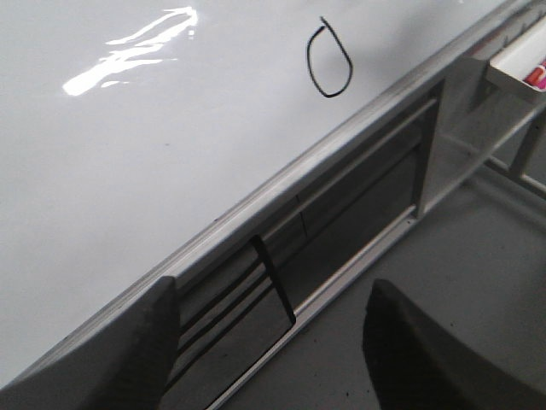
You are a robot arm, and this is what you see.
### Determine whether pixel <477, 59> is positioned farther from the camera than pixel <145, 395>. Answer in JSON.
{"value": true}

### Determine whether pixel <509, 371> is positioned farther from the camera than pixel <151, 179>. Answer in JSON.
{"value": true}

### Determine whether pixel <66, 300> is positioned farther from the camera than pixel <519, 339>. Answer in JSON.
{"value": false}

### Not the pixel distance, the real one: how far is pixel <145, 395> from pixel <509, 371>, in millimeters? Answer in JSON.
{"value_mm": 1115}

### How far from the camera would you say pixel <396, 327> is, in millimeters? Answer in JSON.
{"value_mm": 90}

